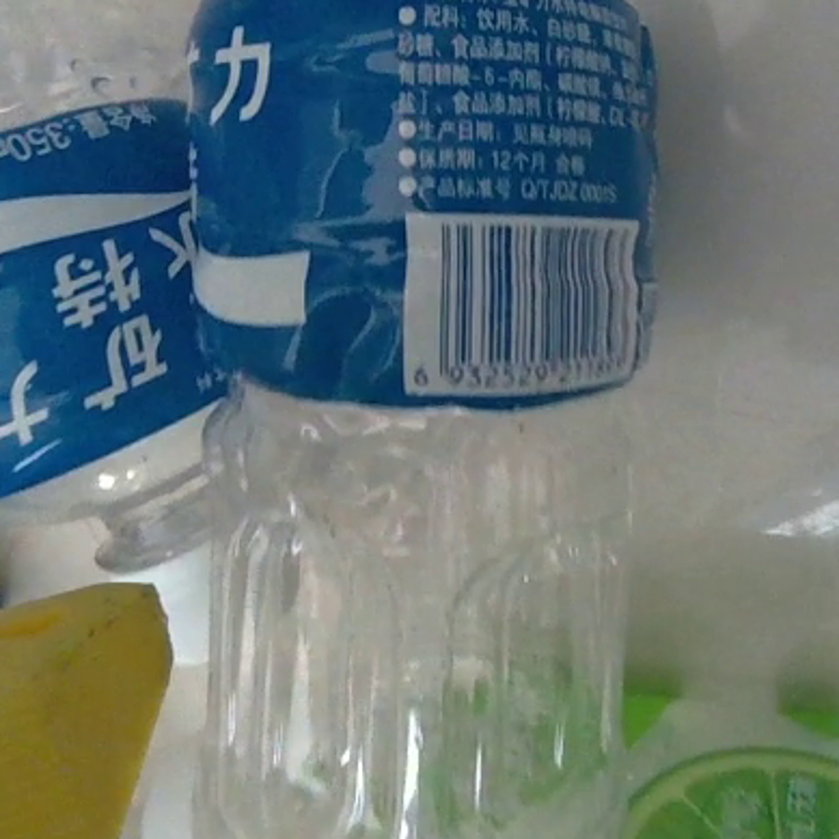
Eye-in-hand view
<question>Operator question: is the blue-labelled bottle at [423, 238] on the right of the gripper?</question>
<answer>No.</answer>
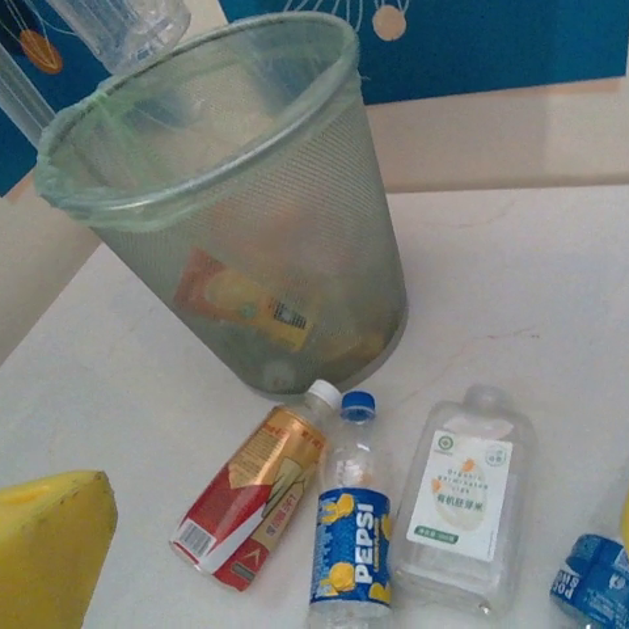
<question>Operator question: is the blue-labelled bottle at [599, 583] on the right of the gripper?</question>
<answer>Yes.</answer>
